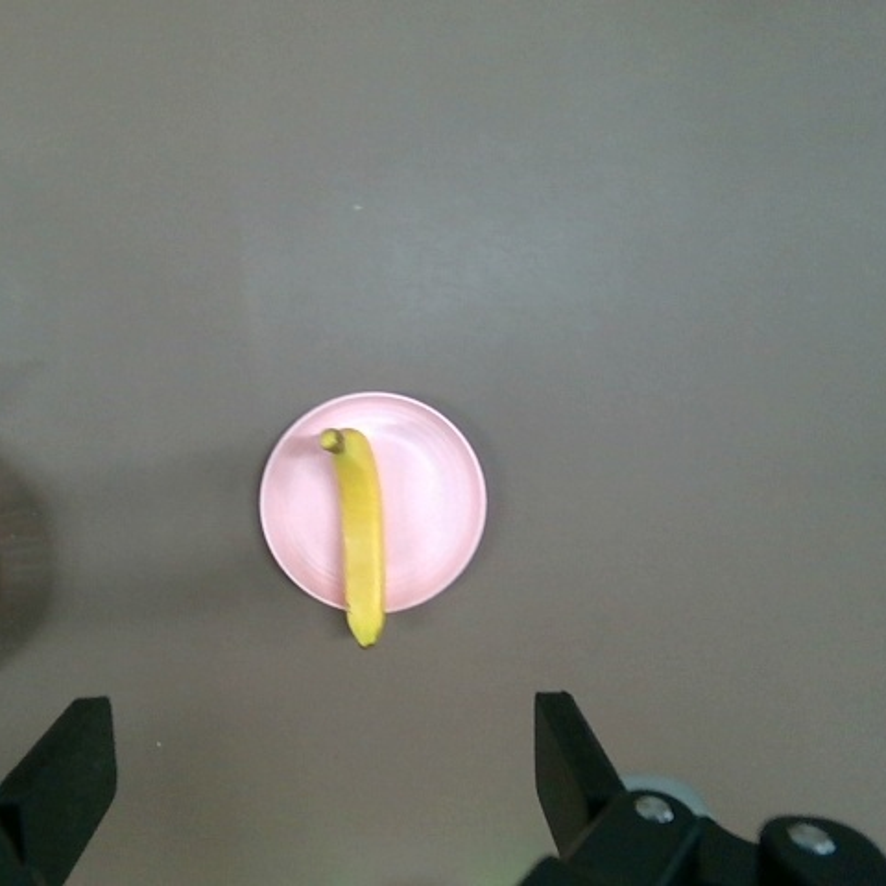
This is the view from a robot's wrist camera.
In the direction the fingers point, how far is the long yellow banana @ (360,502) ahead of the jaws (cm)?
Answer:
That'd be 43.6 cm.
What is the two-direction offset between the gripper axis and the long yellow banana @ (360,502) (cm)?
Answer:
Move the gripper 0.6 cm to the right and 3.9 cm down.
